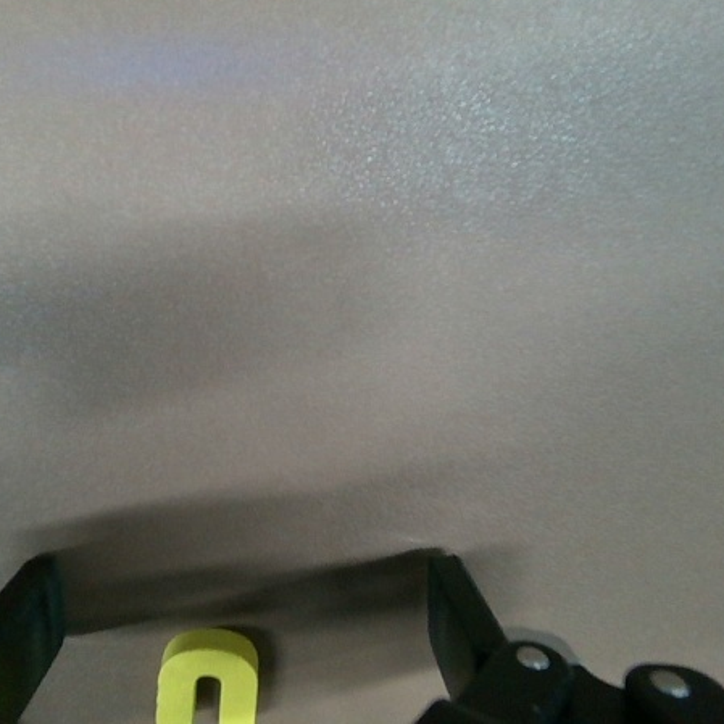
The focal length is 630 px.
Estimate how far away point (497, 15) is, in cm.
12.6
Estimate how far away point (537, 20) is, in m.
0.13
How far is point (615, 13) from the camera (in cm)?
12.7
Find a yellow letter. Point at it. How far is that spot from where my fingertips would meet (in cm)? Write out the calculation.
Where the fingertips would meet: pixel (246, 566), depth: about 16.4 cm
Yellow letter: pixel (207, 679), depth: about 15.1 cm
Ahead = object depth - fingertip depth = 15.1 - 16.4 = -1.3 cm
Right of the fingertips: about -0.9 cm
Down from the fingertips: about 2.3 cm
Distance = sqrt(ahead^2 + right^2 + down^2) = sqrt((-1.3)^2 + (-0.9)^2 + 2.3^2) = 2.8 cm
